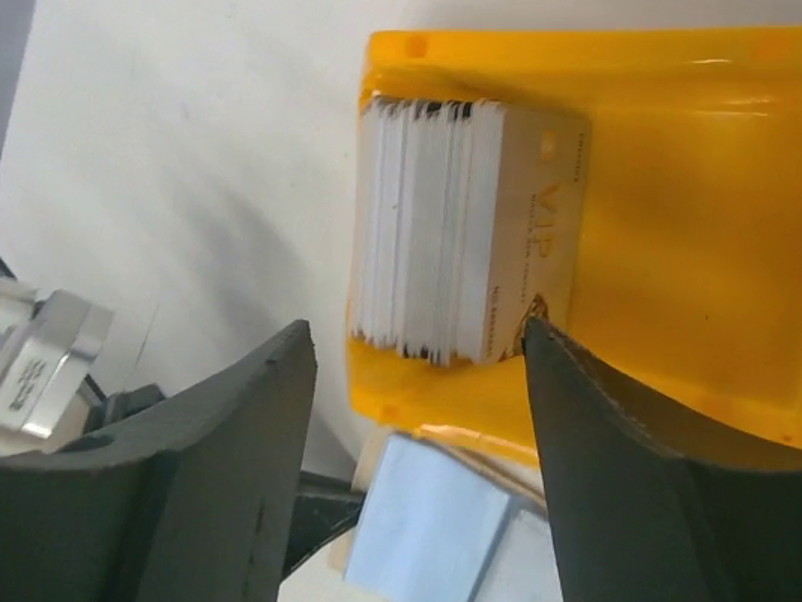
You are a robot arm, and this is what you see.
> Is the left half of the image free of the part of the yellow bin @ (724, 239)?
yes
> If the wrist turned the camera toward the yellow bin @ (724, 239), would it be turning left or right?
right
